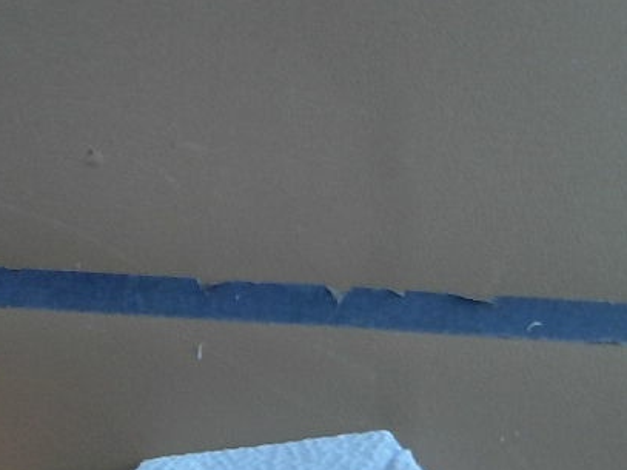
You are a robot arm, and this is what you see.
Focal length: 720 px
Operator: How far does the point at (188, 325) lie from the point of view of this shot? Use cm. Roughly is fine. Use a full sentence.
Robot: Measured from the camera, the point at (188, 325) is 17 cm away.
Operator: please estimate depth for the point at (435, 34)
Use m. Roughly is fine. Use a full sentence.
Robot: In camera coordinates, the point at (435, 34) has a depth of 0.18 m.
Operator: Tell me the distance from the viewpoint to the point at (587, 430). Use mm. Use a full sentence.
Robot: The range from the camera to the point at (587, 430) is 169 mm.
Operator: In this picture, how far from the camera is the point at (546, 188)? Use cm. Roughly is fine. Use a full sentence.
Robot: Along the camera's viewing axis, the point at (546, 188) is 17 cm out.
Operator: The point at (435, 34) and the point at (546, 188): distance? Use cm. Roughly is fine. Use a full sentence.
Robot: A straight line from the point at (435, 34) to the point at (546, 188) would be 4 cm long.
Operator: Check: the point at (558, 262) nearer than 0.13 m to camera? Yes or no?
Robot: no
